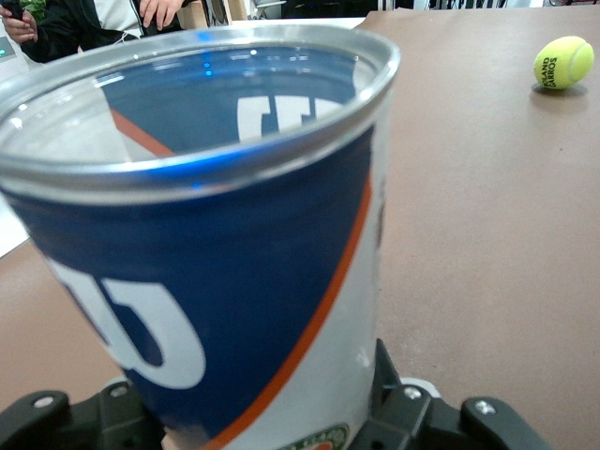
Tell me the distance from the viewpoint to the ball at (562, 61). about 49.4 centimetres
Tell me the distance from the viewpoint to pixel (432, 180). about 39.4 centimetres
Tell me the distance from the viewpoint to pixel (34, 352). about 27.7 centimetres
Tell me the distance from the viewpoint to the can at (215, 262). about 7.1 centimetres
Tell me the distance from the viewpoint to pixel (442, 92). about 58.0 centimetres
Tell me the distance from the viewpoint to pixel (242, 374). about 8.7 centimetres
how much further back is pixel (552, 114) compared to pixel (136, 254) about 41.0 centimetres
